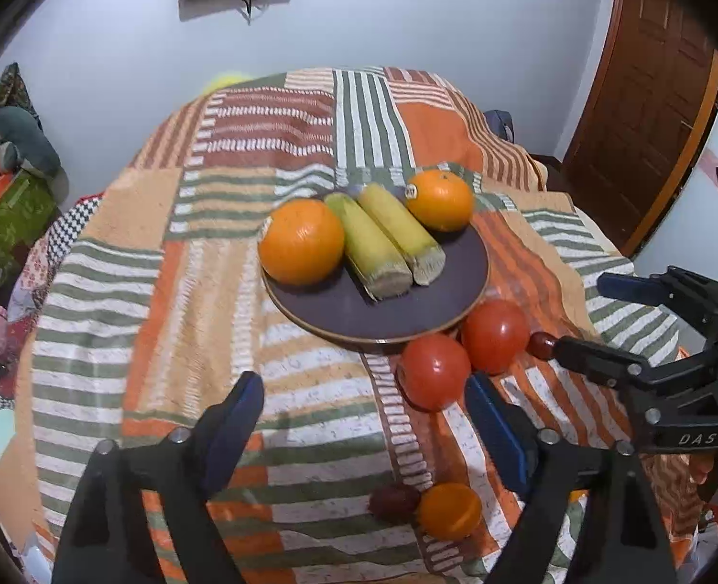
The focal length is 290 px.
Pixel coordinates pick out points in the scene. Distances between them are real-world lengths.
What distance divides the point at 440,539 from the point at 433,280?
19.0cm

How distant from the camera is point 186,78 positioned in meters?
0.754

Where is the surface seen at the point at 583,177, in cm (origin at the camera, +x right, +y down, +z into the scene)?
(157.3, -81.3, 150.4)

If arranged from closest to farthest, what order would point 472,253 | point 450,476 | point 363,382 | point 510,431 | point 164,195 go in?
point 510,431
point 450,476
point 363,382
point 472,253
point 164,195

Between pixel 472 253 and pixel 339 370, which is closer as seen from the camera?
pixel 339 370

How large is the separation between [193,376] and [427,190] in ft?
0.769

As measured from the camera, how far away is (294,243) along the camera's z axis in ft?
0.643

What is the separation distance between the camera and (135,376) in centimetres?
16.5

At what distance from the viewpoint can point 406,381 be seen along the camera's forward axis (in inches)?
6.45

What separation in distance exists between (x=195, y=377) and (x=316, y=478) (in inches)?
4.24

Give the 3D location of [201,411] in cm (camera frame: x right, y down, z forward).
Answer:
(-10.5, 7.8, 16.2)

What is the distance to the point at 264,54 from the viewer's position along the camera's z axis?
2.652 ft

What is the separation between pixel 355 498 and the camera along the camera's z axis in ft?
0.446

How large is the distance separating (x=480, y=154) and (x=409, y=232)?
0.831 ft

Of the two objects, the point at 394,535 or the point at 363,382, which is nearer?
the point at 394,535

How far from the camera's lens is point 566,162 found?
1.592 m

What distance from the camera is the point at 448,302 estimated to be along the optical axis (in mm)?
217

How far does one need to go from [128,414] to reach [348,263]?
0.697ft

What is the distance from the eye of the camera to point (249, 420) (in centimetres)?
9.2

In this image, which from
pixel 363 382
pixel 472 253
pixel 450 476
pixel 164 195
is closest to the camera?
pixel 450 476

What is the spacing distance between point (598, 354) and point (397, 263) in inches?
5.64

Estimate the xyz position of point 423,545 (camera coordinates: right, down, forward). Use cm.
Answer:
(3.4, 13.7, 11.2)

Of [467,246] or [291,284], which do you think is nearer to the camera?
[291,284]
